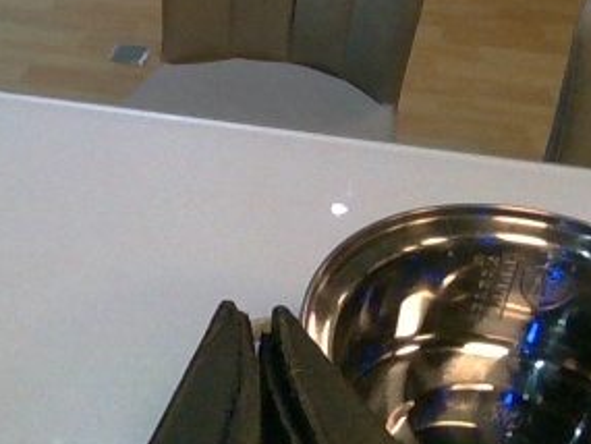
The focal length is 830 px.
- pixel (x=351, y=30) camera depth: 60.0 in
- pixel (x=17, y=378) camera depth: 21.2 in
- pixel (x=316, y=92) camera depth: 59.8 in
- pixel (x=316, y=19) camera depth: 61.2 in
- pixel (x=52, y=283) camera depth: 24.2 in
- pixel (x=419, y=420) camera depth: 19.1 in
